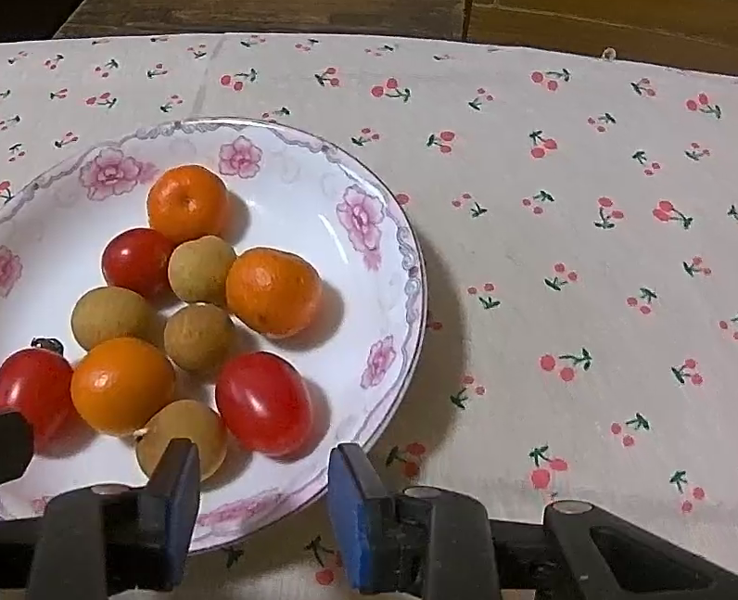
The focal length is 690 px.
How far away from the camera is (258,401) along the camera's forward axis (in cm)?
21.1

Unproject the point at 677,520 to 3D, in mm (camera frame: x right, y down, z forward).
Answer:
(106, 73, 208)

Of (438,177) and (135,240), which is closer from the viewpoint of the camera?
(135,240)

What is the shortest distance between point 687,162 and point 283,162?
0.614 ft

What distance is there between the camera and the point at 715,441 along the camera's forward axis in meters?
0.222

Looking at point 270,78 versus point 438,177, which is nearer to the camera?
point 438,177

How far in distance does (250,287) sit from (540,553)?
0.162 meters

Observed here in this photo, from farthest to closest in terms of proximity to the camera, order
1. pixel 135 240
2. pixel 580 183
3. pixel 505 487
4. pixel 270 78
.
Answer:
pixel 270 78 > pixel 580 183 > pixel 135 240 > pixel 505 487

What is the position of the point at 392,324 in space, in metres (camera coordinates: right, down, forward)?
(0.008, 0.008, 0.229)

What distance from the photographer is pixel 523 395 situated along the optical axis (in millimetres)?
240

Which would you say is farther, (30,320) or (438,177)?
(438,177)

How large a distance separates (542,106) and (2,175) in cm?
28.0

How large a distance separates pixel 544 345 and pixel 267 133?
0.139 meters

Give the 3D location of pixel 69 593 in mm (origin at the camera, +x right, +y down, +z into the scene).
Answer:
(-32, 32, 65)

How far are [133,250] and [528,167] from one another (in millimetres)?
174

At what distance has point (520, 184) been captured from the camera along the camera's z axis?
297 millimetres

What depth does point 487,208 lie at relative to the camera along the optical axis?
290 mm

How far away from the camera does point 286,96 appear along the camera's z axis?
336mm

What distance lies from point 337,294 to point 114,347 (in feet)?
0.276

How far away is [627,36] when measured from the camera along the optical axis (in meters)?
0.803

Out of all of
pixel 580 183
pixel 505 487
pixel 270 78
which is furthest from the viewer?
pixel 270 78

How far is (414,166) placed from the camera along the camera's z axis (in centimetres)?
30.7

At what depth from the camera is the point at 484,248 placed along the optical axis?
0.278 metres
